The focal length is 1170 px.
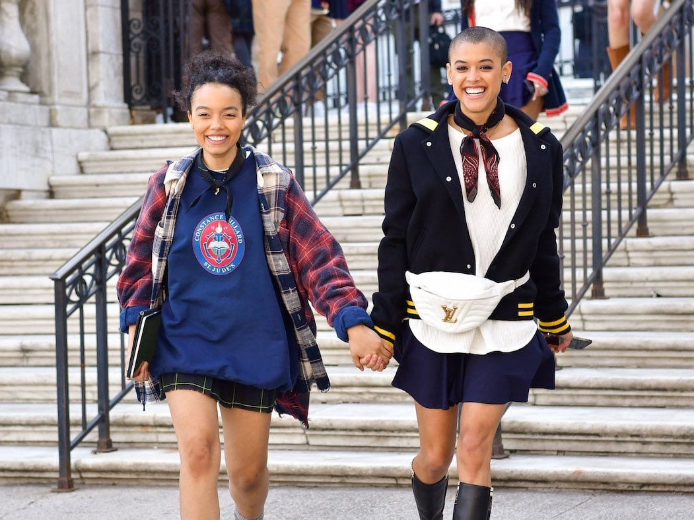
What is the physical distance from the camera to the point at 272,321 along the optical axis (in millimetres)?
3907

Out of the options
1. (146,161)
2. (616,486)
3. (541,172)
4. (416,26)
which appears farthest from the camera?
(416,26)

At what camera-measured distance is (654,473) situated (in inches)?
199

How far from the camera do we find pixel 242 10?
34.6 feet

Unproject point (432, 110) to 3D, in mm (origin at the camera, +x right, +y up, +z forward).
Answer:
(687, 1197, 9389)

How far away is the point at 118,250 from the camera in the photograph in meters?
6.16

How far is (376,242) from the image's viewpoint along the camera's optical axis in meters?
7.66

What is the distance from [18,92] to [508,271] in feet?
21.5

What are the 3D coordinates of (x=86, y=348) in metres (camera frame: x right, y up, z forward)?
(-1.61, -0.55, 7.31)

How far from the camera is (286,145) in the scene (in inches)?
361

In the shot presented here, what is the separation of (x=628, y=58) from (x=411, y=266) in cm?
363

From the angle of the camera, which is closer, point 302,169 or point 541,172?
point 541,172

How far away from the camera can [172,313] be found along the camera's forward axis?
3.90m

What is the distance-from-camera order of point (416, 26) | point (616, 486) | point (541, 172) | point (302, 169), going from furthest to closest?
point (416, 26)
point (302, 169)
point (616, 486)
point (541, 172)

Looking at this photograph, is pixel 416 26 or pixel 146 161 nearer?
pixel 146 161

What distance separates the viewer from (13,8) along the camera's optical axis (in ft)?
30.7

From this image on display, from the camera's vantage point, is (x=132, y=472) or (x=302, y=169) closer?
(x=132, y=472)

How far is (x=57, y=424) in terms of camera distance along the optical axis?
638 cm

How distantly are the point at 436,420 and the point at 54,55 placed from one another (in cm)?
669

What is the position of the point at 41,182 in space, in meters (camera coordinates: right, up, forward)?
(-2.42, 0.62, 9.35)

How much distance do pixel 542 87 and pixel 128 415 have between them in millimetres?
2872

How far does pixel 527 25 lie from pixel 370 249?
5.66ft

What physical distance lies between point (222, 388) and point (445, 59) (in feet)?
24.8
